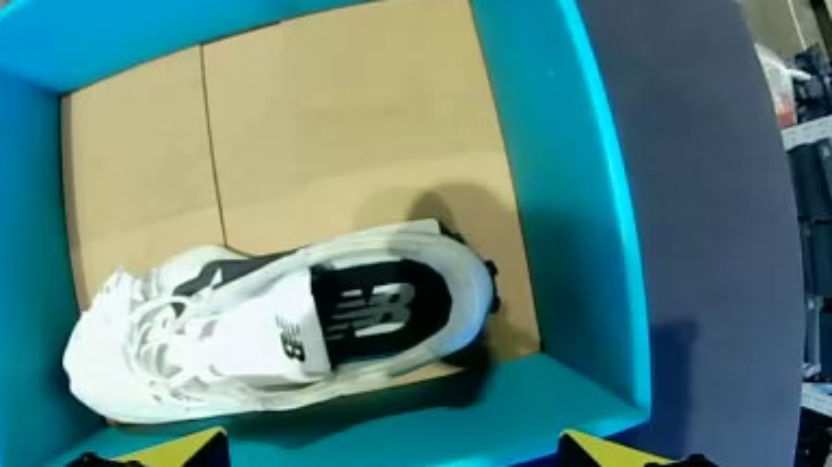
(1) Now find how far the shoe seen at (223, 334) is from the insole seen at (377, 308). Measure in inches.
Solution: approx 3.6 inches
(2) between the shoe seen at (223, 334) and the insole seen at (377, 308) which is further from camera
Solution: The insole is deeper.
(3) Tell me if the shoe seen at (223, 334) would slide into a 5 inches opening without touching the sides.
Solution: yes
